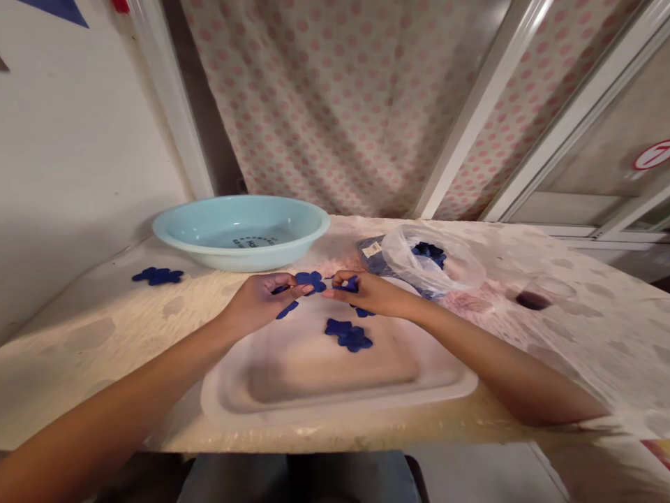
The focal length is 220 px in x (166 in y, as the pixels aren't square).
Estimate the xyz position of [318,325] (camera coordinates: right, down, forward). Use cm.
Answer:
(-2.7, 15.6, 34.5)

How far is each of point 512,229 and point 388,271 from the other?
657mm

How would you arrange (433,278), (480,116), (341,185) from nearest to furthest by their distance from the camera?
(433,278), (480,116), (341,185)

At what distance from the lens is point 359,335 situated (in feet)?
1.059

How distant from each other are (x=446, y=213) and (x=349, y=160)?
0.521m

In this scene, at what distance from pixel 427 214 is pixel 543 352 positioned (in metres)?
0.598

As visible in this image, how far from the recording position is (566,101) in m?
0.649

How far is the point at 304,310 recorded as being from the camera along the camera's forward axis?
36.8 centimetres

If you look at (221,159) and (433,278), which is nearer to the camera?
(433,278)

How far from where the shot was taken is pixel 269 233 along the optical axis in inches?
23.58

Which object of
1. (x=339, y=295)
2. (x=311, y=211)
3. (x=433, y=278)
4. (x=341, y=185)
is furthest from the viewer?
(x=341, y=185)

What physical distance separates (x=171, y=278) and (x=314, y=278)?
317 millimetres

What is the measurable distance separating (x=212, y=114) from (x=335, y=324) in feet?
2.750

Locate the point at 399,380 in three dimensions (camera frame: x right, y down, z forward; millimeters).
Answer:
(82, 220, 287)

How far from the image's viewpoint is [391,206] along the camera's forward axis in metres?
0.918

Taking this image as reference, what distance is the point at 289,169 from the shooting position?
2.511ft

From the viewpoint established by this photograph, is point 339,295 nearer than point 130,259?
Yes

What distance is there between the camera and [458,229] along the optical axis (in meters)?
0.753

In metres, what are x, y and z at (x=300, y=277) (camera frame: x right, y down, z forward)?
(-0.044, 0.043, 0.267)

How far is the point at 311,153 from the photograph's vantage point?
72.8 centimetres

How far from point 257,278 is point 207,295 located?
21.1 centimetres

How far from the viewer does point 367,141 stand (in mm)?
713

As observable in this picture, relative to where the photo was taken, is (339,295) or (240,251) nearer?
(339,295)
